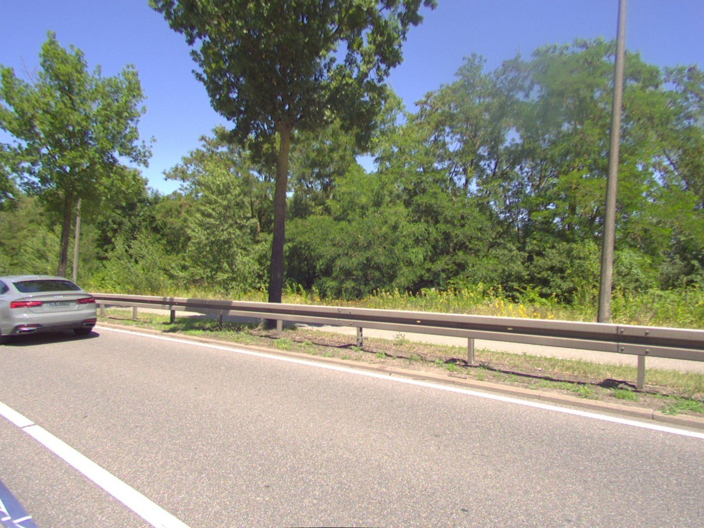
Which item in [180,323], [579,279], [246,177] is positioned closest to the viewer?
[180,323]

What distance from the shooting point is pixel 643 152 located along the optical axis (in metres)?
15.8

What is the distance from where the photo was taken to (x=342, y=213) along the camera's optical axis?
69.6 ft

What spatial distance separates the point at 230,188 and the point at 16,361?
53.0ft

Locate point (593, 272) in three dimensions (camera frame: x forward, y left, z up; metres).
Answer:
(13.97, -7.51, -0.26)

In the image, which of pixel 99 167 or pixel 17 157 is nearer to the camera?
pixel 17 157

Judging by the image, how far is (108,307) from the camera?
857 cm

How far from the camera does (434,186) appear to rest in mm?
20428

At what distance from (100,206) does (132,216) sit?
29091 mm

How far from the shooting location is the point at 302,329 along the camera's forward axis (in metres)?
10.4

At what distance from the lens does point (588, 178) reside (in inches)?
716

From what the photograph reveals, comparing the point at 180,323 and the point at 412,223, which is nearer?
the point at 180,323

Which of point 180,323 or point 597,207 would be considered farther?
point 597,207

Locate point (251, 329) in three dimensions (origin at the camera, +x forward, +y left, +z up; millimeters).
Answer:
(9812, 2267, -1439)

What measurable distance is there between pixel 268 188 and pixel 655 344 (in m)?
25.8

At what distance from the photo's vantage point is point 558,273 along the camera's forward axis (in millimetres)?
16687

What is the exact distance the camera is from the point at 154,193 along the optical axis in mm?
43254

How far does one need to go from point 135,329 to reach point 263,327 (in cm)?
353

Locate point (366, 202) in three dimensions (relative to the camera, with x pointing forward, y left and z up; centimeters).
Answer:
(1992, -63, 271)

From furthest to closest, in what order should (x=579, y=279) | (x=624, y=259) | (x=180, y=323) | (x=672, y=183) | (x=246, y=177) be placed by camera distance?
(x=246, y=177) → (x=672, y=183) → (x=624, y=259) → (x=579, y=279) → (x=180, y=323)

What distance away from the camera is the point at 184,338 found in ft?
30.1

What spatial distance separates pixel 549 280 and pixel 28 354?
1678 cm

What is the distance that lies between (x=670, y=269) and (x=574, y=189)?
559 centimetres
